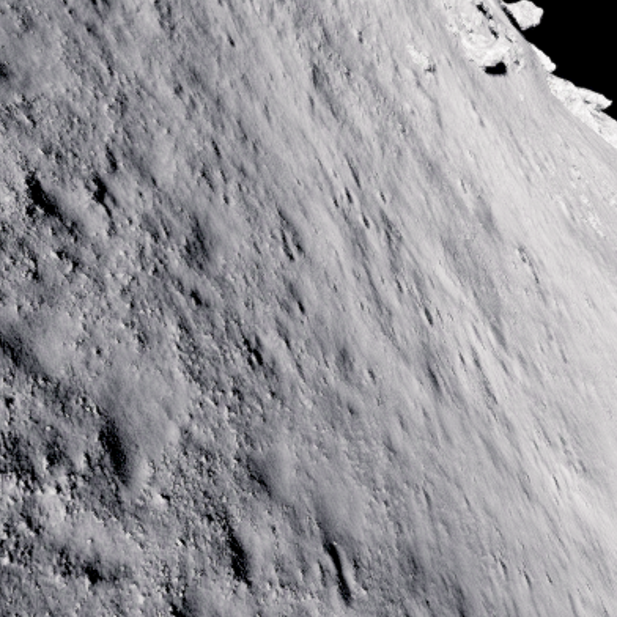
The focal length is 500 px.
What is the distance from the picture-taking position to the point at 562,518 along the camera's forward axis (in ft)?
53.7

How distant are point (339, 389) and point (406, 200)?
10293 mm

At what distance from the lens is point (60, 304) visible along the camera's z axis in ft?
22.9

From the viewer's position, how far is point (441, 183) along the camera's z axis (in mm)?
21591

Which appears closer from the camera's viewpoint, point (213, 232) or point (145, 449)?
point (145, 449)

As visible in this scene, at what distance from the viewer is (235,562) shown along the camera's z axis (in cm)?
741

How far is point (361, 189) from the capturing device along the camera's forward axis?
53.8 ft

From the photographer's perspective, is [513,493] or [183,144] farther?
[513,493]

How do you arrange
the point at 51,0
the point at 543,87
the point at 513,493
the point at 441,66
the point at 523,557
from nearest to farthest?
the point at 51,0, the point at 523,557, the point at 513,493, the point at 441,66, the point at 543,87

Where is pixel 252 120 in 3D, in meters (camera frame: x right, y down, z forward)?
(-1.46, -5.05, 13.06)

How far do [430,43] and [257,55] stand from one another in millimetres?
18910

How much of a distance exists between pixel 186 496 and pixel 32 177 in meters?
4.95

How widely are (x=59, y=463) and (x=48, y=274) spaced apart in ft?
7.90

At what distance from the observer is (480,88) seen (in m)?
32.1

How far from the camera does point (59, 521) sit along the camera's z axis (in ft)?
19.7

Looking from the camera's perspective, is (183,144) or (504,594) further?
(504,594)

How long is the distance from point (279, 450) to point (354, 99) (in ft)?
49.4

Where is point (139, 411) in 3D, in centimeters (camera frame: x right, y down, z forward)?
(-221, 131, 723)

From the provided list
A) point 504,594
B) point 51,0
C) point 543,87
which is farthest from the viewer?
point 543,87

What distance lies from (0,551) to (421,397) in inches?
390

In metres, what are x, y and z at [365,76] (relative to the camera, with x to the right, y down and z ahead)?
(2.54, -10.26, 20.88)

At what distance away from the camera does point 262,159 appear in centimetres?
1259

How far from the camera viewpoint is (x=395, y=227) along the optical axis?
17080 mm
